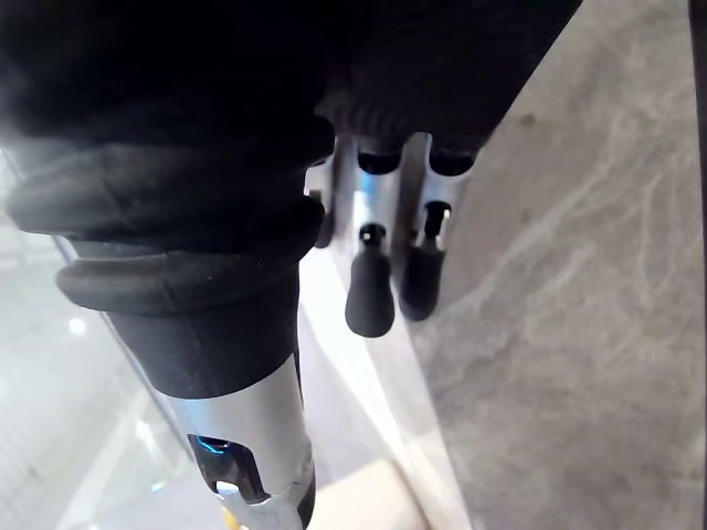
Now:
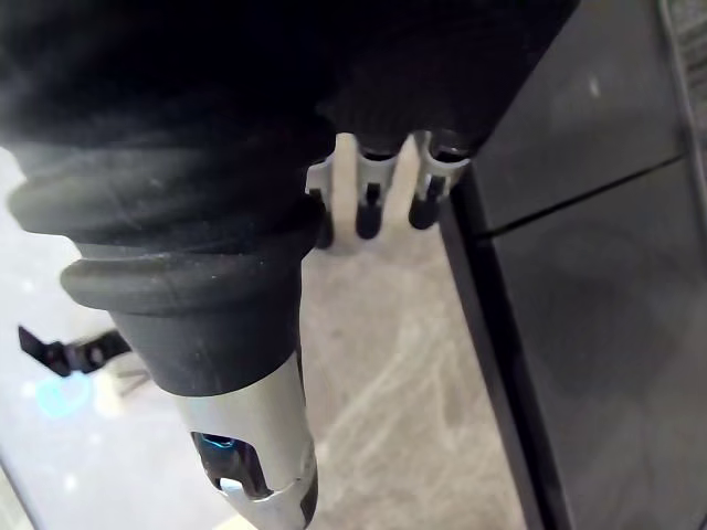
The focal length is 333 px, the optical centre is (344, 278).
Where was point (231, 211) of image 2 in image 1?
on the gripper
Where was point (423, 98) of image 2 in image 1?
on the gripper
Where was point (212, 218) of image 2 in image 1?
on the gripper
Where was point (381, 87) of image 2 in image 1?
on the gripper
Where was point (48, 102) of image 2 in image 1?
on the gripper
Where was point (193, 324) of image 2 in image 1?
on the gripper
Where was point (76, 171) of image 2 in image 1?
on the gripper
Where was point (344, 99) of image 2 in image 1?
on the gripper
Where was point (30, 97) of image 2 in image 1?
on the gripper
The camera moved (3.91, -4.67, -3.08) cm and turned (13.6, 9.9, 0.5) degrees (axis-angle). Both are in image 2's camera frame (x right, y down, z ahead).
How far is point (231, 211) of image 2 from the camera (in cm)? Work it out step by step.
Same point in image 1: it moves with the camera, so can't triangulate
Depth by eye ≈ 5.0 cm
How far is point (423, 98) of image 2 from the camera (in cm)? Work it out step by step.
Same point in image 1: it moves with the camera, so can't triangulate
Depth by eye ≈ 6.8 cm
